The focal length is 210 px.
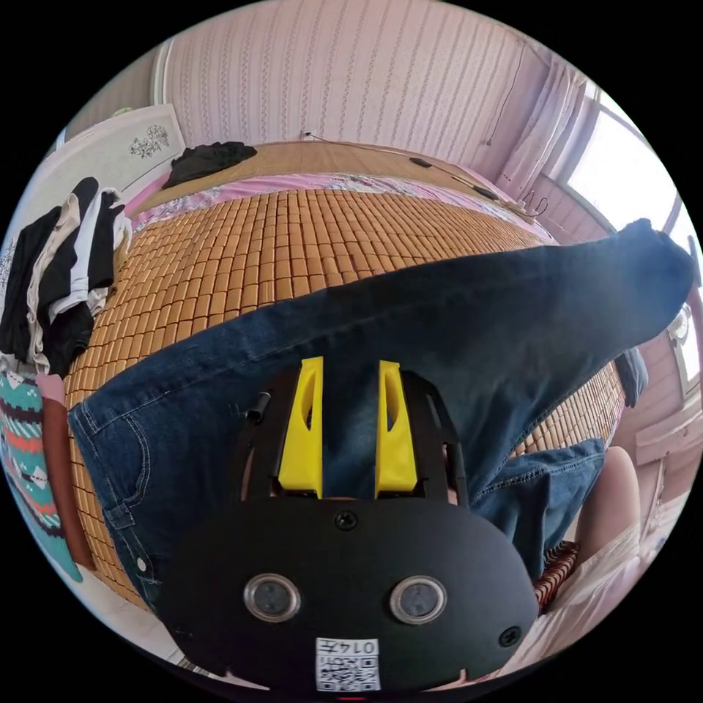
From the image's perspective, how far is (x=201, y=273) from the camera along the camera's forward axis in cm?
28.1

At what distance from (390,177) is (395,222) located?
430mm

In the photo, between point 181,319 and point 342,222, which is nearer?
point 181,319

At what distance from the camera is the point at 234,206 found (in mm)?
395

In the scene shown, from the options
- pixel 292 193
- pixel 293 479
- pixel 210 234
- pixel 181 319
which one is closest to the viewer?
pixel 293 479

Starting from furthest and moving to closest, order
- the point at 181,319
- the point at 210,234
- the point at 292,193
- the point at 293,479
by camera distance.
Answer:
the point at 292,193, the point at 210,234, the point at 181,319, the point at 293,479

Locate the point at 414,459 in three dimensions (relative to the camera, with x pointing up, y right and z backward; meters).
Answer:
(-0.037, 0.021, -0.069)

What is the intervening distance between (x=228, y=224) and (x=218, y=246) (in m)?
0.09

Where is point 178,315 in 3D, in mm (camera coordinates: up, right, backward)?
(66, -271, -241)

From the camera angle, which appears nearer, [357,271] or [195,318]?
[195,318]

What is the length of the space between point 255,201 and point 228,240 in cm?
19.6

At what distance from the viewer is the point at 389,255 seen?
1.167ft

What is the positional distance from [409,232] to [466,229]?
0.24 meters

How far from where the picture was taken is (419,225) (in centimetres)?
44.4

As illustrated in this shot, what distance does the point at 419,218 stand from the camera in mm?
466

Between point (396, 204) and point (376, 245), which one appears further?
point (396, 204)

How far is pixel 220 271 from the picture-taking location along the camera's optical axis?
28.7 centimetres

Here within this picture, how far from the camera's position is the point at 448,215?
515 millimetres

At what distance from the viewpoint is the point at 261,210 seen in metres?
0.39

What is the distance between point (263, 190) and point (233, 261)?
36.2 cm

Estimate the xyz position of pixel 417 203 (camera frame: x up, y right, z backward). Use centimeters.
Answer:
(48.8, 19.3, -52.1)

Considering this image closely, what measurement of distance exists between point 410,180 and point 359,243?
62.4cm

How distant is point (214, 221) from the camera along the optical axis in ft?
1.19
